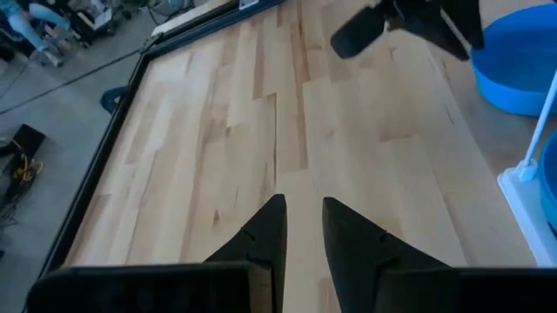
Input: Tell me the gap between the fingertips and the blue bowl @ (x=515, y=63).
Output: 33.4 centimeters.
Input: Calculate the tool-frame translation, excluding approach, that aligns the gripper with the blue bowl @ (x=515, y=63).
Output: Right: 24.3 centimeters / up: 4.9 centimeters.
